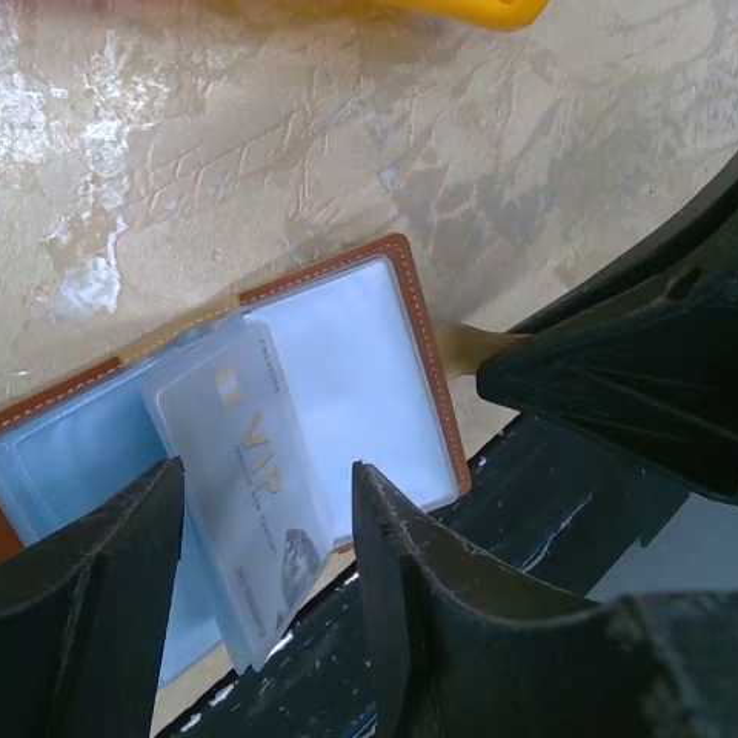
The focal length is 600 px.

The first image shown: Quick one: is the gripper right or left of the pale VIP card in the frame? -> Right
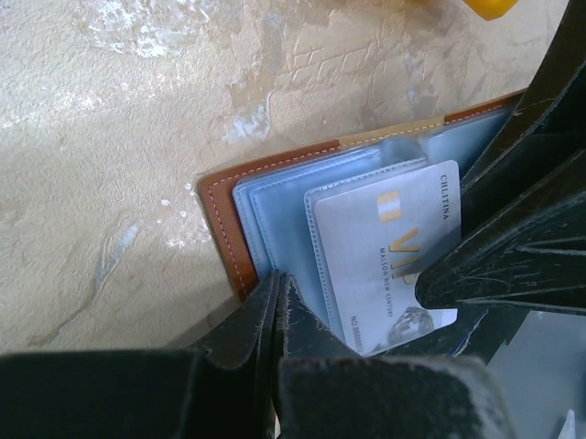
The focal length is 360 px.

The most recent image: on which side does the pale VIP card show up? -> Right
